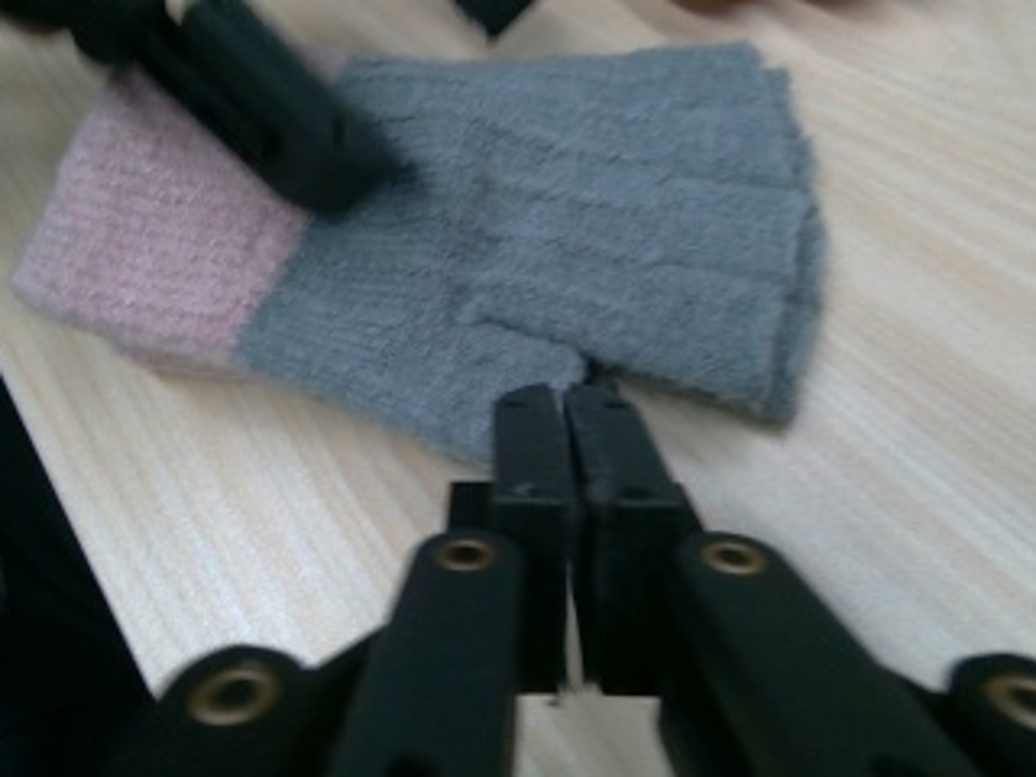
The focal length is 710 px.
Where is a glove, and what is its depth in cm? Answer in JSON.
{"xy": [581, 208], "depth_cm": 15.1}
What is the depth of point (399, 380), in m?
0.130
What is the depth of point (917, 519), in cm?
12.7
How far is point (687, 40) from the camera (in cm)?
19.1
